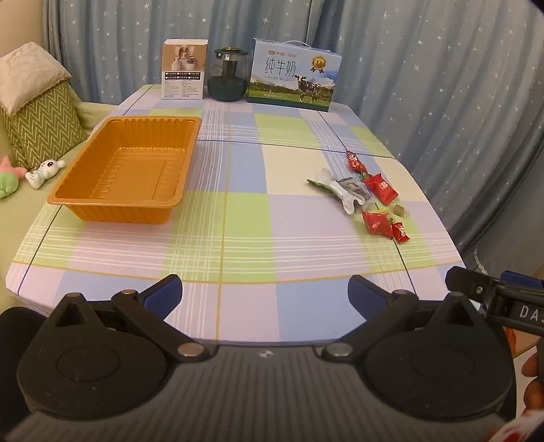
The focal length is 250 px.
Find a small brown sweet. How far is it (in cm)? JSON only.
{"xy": [400, 211], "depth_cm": 45.7}
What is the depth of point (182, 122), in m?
0.475
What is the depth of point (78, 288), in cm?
25.5
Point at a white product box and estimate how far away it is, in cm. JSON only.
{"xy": [184, 70], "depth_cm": 64.2}
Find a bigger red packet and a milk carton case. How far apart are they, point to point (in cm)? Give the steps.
Bigger red packet: pixel (377, 223), depth ~ 39.1 cm
Milk carton case: pixel (294, 77), depth ~ 70.3 cm
Gap in the image plane ~ 45.2 cm
Depth gap = 70.3 - 39.1 = 31.2 cm
Total distance = sqrt(gap in the image plane**2 + depth gap**2) = sqrt(45.2**2 + 31.2**2) = 54.9 cm
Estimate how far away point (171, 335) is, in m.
0.064
